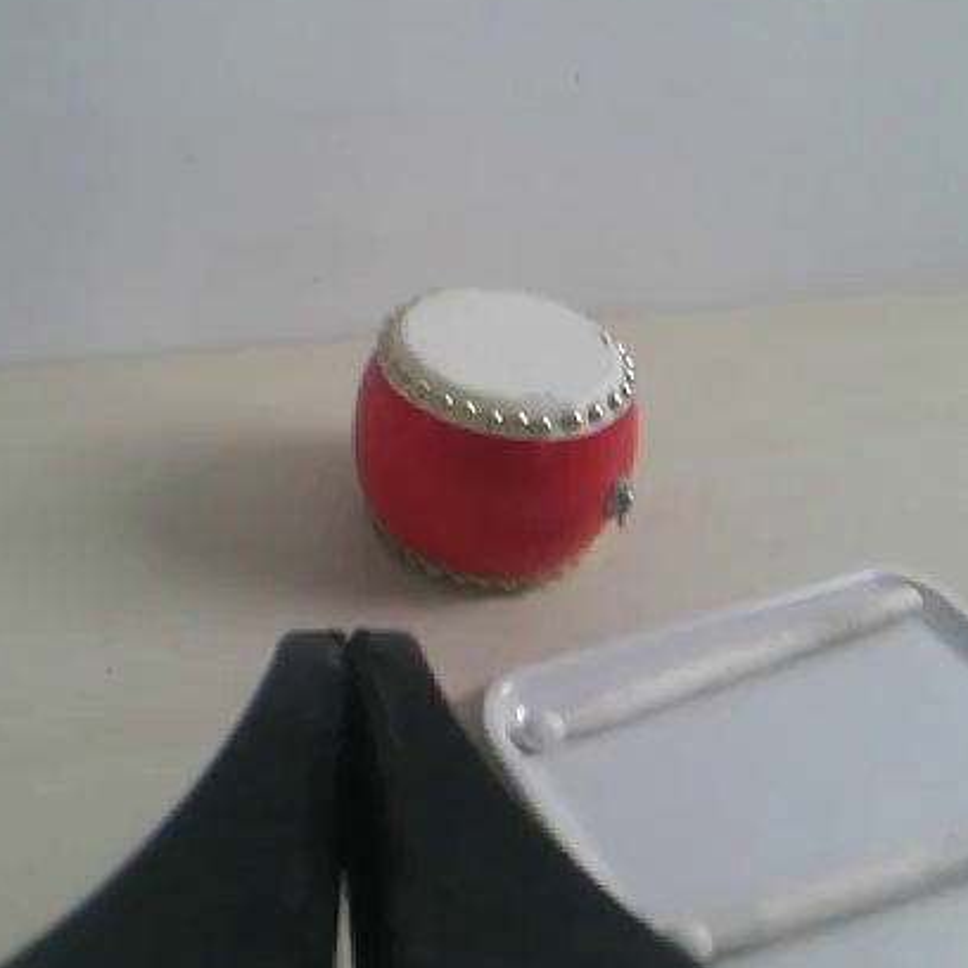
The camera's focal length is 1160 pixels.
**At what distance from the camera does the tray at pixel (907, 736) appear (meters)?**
about 0.514 meters

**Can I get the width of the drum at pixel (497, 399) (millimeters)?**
about 130 millimeters

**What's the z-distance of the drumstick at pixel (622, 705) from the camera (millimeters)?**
about 505 millimeters

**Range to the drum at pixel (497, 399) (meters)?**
about 0.512 meters

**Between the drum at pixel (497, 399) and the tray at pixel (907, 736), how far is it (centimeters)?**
about 23.1 centimeters

